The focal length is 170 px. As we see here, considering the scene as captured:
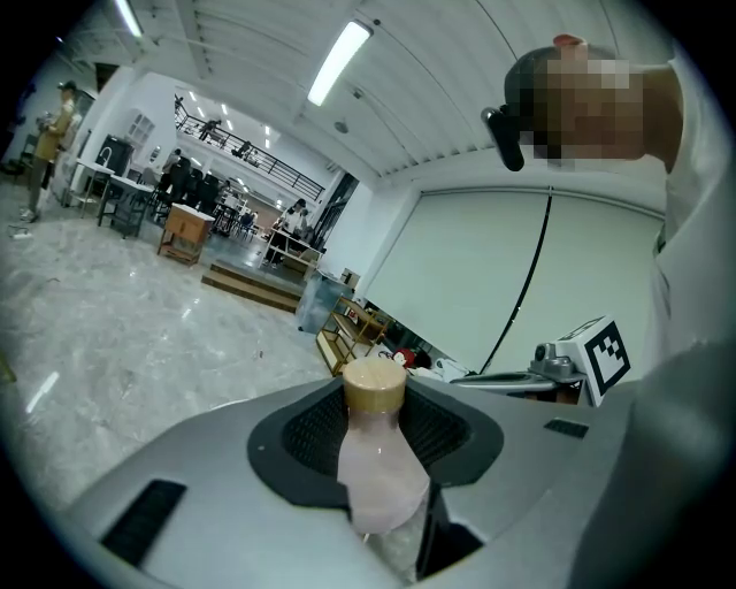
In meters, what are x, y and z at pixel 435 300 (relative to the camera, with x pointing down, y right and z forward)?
(0.070, 0.654, 1.690)

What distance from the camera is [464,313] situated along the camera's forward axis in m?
1.439

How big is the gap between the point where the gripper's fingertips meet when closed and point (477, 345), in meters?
1.506

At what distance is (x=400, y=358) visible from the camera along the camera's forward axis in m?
1.625

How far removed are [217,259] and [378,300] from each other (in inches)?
98.07

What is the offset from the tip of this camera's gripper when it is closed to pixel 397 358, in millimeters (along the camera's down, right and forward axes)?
(585, 260, 1541)

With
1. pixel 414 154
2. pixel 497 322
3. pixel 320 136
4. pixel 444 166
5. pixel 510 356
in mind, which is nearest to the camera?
pixel 510 356

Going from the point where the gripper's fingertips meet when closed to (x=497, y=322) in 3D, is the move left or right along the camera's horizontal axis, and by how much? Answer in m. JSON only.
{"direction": "right", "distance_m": 1.010}

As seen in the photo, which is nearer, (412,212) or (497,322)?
(497,322)

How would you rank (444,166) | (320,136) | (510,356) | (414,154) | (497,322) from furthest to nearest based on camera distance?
(320,136) → (414,154) → (444,166) → (497,322) → (510,356)

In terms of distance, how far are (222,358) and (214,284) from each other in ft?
4.377

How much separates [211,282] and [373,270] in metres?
2.183

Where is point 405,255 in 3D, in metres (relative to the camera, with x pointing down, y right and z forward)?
(-0.486, 0.450, 2.178)

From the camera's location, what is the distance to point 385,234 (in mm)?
2351

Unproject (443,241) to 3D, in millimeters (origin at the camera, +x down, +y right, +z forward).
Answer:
(-593, 818, 1823)

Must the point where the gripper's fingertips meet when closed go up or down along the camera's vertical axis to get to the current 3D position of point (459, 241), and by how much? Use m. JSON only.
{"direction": "up", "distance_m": 0.609}

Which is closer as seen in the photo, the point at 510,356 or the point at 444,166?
the point at 510,356

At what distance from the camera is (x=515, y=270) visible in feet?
3.899

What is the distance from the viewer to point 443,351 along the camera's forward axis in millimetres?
1474

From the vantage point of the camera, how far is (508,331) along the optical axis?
3.691 ft

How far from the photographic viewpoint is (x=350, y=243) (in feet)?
10.038

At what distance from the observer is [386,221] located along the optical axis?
8.001 feet

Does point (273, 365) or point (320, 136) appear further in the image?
point (320, 136)

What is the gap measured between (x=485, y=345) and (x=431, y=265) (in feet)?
3.260

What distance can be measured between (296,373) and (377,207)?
2697 millimetres

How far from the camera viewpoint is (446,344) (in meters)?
1.470

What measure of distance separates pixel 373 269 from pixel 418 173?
60.12 inches
